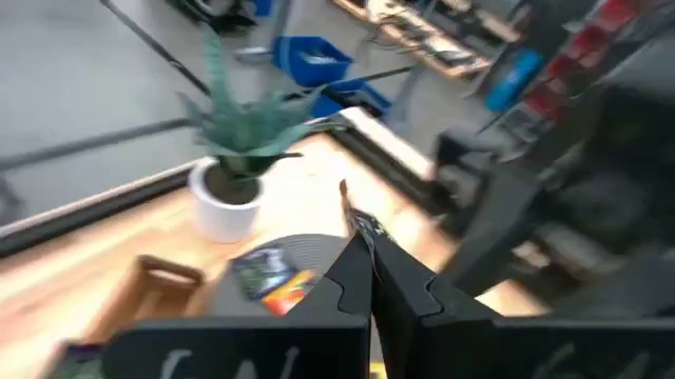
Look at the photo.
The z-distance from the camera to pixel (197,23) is 275.5cm.
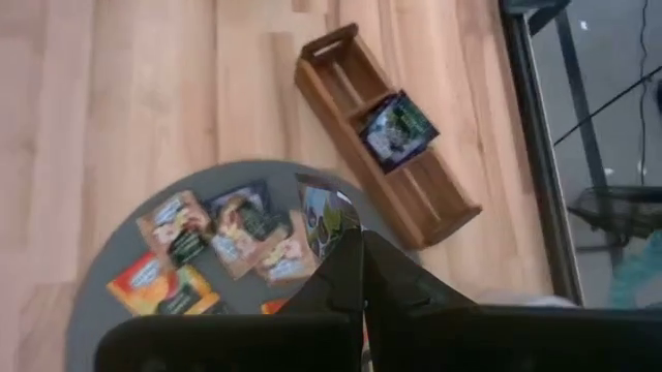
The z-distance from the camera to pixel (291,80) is 40.4cm.
